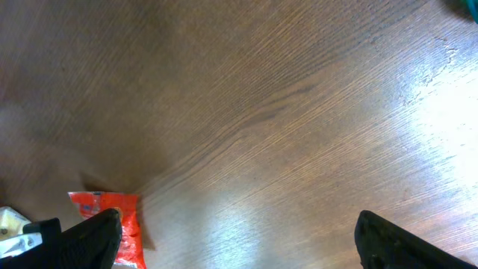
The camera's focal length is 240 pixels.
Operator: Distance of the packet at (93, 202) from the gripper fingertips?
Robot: Estimated at 40.3 cm.
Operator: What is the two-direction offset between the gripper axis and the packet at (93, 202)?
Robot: Go 24.4 cm left and 20.3 cm down.
